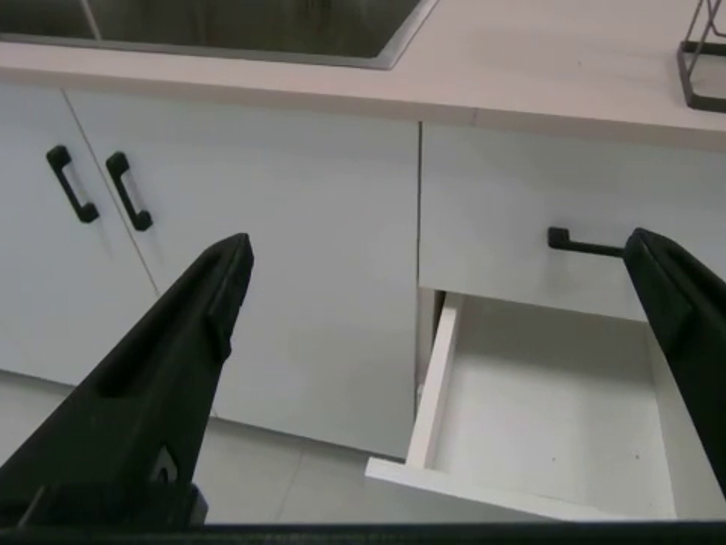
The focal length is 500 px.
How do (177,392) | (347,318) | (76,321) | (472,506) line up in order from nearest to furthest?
(177,392), (472,506), (347,318), (76,321)

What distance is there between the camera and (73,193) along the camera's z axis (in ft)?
2.127

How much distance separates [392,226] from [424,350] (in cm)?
20.5

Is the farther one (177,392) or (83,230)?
(83,230)

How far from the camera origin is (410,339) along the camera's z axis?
2.167 ft

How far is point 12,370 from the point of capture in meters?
1.054

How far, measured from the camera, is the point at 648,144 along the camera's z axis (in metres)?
0.412

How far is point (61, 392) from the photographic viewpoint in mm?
1149

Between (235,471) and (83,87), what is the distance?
2.363 feet

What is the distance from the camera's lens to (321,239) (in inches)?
23.23

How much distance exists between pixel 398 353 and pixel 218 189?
0.313 m

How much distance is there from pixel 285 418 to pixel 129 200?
45.7cm

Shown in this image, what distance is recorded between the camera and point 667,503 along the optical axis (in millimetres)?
561

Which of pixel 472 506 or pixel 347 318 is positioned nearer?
pixel 472 506

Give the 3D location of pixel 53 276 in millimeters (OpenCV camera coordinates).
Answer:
(-467, 6, 797)

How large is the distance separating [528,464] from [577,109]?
16.96 inches

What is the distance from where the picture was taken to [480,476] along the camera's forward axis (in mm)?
602

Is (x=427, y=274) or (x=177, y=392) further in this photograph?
(x=427, y=274)

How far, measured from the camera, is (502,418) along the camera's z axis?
0.655 metres

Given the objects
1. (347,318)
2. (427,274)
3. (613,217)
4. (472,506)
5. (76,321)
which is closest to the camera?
(472,506)

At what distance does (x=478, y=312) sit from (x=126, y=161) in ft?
1.736

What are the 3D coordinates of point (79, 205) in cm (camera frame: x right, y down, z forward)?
(-35.1, -8.3, 65.1)

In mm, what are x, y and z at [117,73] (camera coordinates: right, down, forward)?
(-241, -196, 516)
